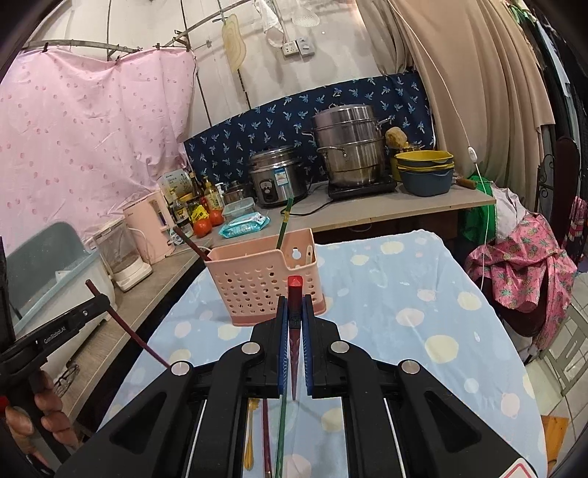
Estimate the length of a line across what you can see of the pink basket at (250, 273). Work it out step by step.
Physical size ~ 18.0 cm
Edge pixels: (218, 289), (318, 270)
Size in pixels = sqrt((318 - 218)**2 + (289 - 270)**2) = 102 px
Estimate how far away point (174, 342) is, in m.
0.404
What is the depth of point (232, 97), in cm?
115.5
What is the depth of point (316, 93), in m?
0.997
